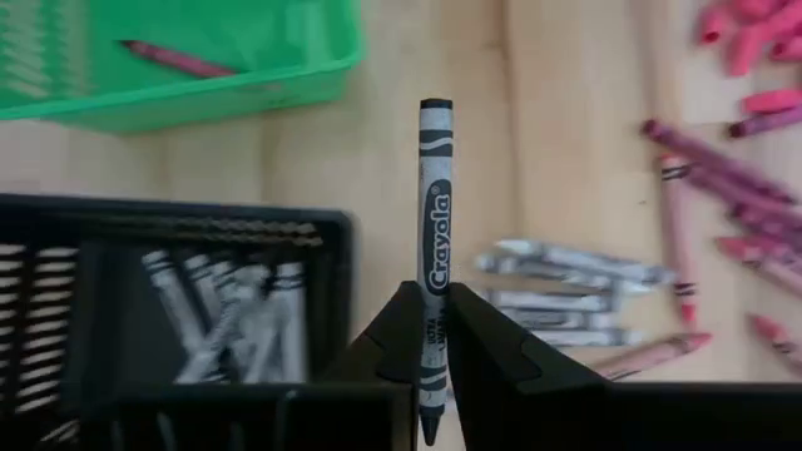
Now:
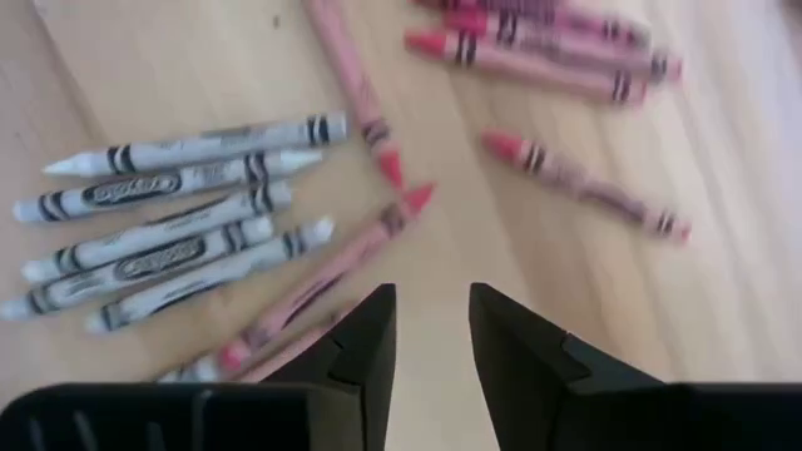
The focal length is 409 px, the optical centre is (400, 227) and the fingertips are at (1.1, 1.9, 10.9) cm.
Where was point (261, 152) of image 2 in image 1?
[617, 276]
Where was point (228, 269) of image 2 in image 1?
[573, 338]
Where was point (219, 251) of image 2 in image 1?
[573, 325]
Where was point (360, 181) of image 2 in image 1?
[664, 314]
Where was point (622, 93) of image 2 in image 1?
out of view
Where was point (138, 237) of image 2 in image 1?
[532, 298]
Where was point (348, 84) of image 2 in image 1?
[681, 256]
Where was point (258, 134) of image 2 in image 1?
[621, 265]
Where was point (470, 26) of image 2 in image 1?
[766, 247]
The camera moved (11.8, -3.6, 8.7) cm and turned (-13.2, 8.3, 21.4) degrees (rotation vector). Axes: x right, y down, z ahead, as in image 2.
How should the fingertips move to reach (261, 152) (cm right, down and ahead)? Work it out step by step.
Match in image 1: (617, 276)
Lens distortion: small
Corrected for the turn = (617, 276) rotated by (13.2, -8.3, -21.4) degrees = (536, 115)
Shift in x = 536 - 261 = 275 px
Pixels from centre = 536 - 400 = 136 px
Depth = (focal length * move right - pixels from centre * move ahead) / shift = (409 * 11.8 - 136 * 8.7) / 275 = (4826.2 - 1183.2) / 275 = 3643 / 275 = 13.2 cm
Right of the camera = (x - centre x) * depth / focal length = (261 - 400) * 13.2 / 409 = -4.5 cm
Down from the camera = (y - centre y) * depth / focal length = (152 - 227) * 13.2 / 409 = -2.4 cm
From the fingertips = (right, down, depth) - fingertips = (-4.5, -2.4, 13.2) - (1.1, 1.9, 10.9) = (-5.6, -4.3, 2.3) cm
Between the fingers? no
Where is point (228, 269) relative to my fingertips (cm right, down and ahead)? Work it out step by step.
Match in image 1: (573, 338)
Lens distortion: small
Corrected for the turn = (573, 338) rotated by (13.2, -8.3, -21.4) degrees = (515, 185)
Shift in x = 515 - 228 = 287 px
Pixels from centre = 515 - 400 = 115 px
Depth = (focal length * move right - pixels from centre * move ahead) / shift = (409 * 11.8 - 115 * 8.7) / 287 = (4826.2 - 1000.5) / 287 = 3825.7 / 287 = 13.3 cm
Right of the camera = (x - centre x) * depth / focal length = (228 - 400) * 13.3 / 409 = -5.6 cm
Down from the camera = (y - centre y) * depth / focal length = (269 - 227) * 13.3 / 409 = 1.4 cm
From the fingertips = (right, down, depth) - fingertips = (-5.6, 1.4, 13.3) - (1.1, 1.9, 10.9) = (-6.7, -0.5, 2.4) cm
Between the fingers? no
